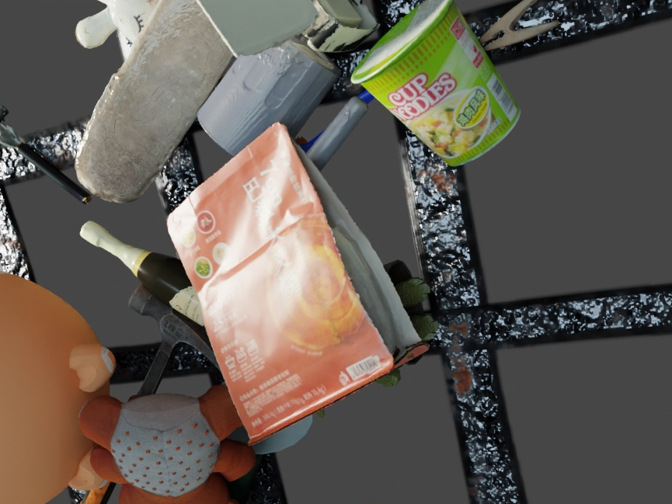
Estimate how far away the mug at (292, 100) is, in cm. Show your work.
Endpoints: (313, 48), (231, 155)
Actual size ≈ 11.6 cm
Size in pixels = √((313 − 231)² + (155 − 48)²) = 135 px
Focal length ≈ 710 px
Distance from the camera = focal length × actual size ÷ size in pixels = 710 × 11.6 ÷ 135 = 61.0 cm
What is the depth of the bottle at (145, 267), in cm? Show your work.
Endpoints: (83, 223), (204, 322)
Actual size ≈ 16.1 cm
Size in pixels = √((204 − 83)² + (322 − 223)²) = 156 px
Distance from the camera = focal length × actual size ÷ size in pixels = 710 × 16.1 ÷ 156 = 73.3 cm
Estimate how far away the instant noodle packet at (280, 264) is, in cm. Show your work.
Endpoints: (221, 167), (346, 397)
Actual size ≈ 21.9 cm
Size in pixels = √((346 − 221)² + (397 − 167)²) = 262 px
Distance from the camera = focal length × actual size ÷ size in pixels = 710 × 21.9 ÷ 262 = 59.3 cm
